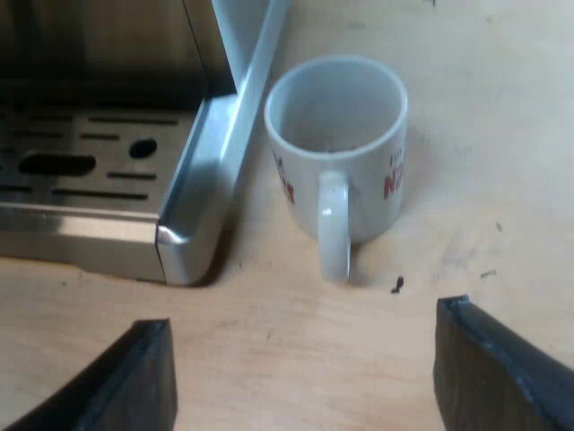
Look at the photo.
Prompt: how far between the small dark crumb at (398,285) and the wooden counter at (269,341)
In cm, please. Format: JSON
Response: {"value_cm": 9.0}

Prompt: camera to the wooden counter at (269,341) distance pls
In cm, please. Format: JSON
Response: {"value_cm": 34.1}

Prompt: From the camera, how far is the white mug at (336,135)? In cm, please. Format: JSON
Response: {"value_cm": 37.5}

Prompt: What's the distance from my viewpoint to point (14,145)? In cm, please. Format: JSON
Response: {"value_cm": 38.3}

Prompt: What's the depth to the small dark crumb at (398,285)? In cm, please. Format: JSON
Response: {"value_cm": 35.1}

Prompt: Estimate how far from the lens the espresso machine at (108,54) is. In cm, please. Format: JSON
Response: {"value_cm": 37.9}

